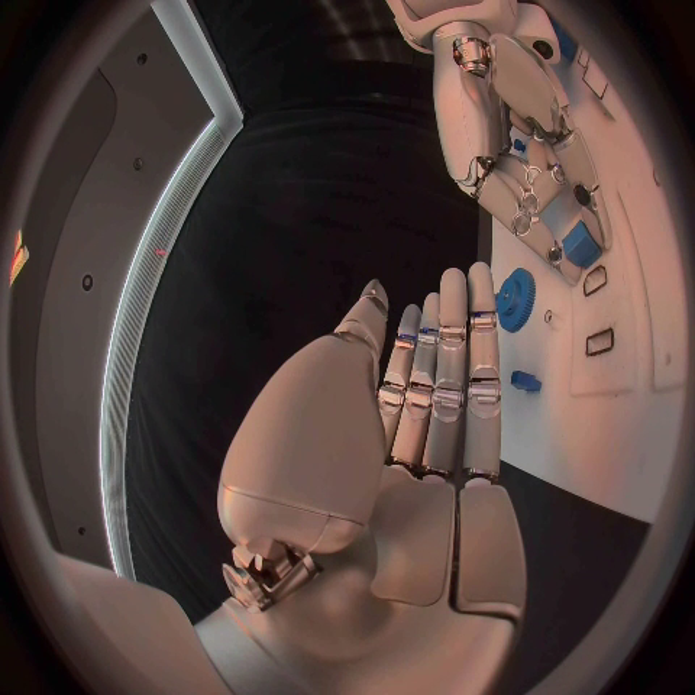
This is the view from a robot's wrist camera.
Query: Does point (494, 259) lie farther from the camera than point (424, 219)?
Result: Nope.
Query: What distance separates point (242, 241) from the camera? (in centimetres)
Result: 75.6
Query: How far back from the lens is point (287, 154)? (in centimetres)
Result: 81.1
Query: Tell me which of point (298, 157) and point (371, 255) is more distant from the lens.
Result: point (298, 157)
